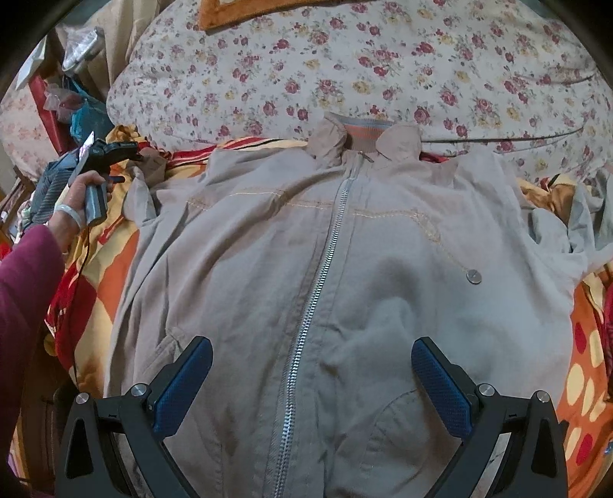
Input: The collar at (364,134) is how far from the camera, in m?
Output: Approx. 0.309 m.
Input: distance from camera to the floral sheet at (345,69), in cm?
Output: Approx. 27.9 cm.
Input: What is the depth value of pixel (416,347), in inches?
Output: Approx. 4.0 in.
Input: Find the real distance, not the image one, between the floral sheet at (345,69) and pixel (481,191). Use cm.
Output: Approx. 28.7 cm.
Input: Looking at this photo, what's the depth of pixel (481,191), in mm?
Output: Approx. 198 mm.
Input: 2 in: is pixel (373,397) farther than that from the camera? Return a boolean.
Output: True
